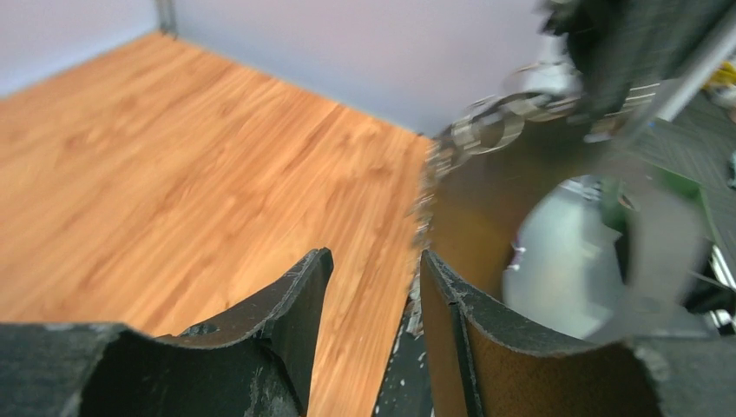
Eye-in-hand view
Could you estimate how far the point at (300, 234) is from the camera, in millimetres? 550 millimetres
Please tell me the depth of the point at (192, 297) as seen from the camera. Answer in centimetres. 44.9 centimetres
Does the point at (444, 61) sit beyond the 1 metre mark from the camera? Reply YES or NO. NO
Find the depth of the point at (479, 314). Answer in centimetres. 8.7 centimetres
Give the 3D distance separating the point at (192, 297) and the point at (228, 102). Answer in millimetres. 416 millimetres
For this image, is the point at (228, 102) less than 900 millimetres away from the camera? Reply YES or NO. YES
